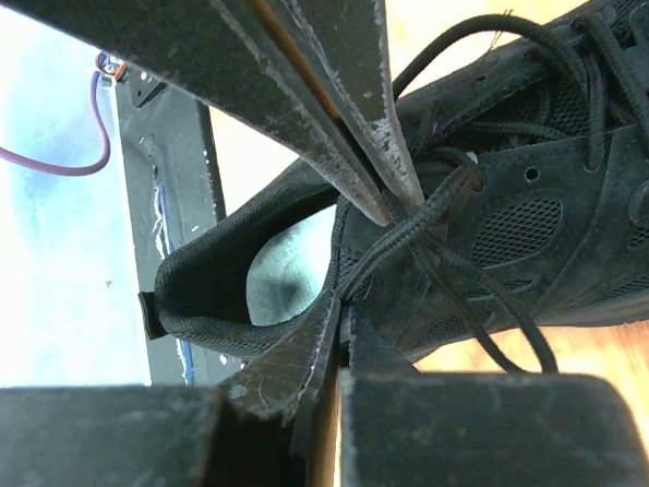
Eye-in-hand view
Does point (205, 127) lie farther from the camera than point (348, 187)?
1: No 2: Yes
2

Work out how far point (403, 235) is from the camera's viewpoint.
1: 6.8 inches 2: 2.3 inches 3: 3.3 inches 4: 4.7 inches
4

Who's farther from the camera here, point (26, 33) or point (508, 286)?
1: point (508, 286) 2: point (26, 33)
2

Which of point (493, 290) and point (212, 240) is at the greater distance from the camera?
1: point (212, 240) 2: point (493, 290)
1

